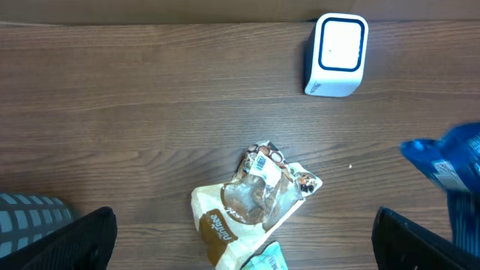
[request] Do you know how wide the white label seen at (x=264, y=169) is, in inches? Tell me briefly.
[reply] Looks like 1.2 inches.
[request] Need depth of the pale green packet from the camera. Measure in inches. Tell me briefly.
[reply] About 15.2 inches from the camera.
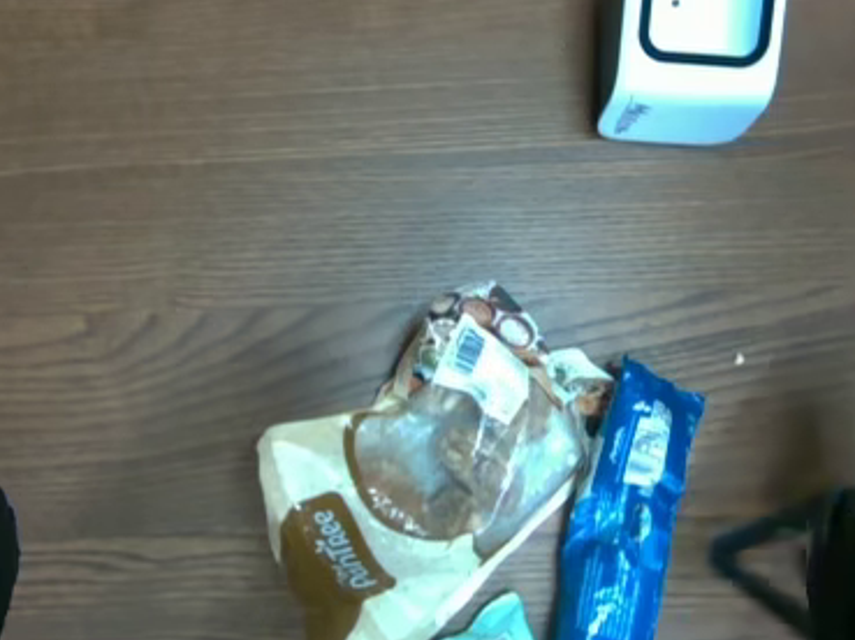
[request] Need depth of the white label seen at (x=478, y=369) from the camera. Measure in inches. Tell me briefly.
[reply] About 15.8 inches from the camera.
